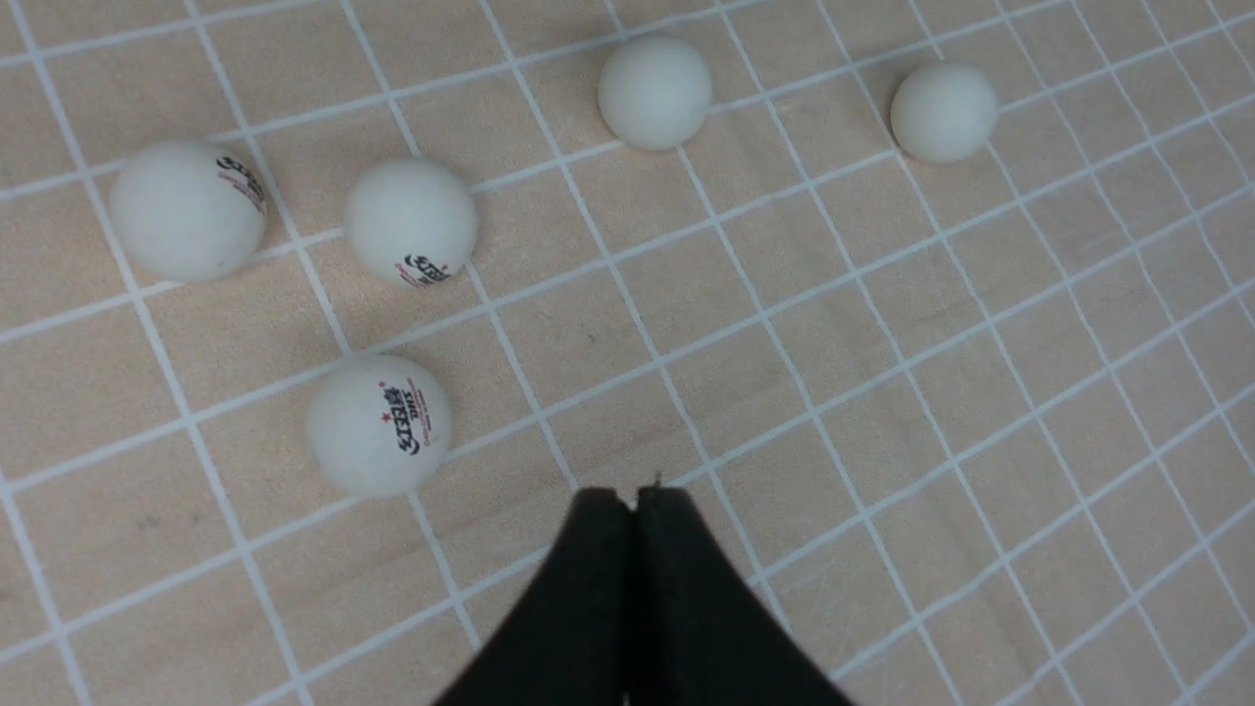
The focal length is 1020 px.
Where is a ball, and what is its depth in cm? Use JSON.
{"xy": [187, 196], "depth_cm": 27.5}
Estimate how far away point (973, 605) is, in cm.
37.7
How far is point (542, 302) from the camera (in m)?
0.347
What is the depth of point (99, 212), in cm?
30.2
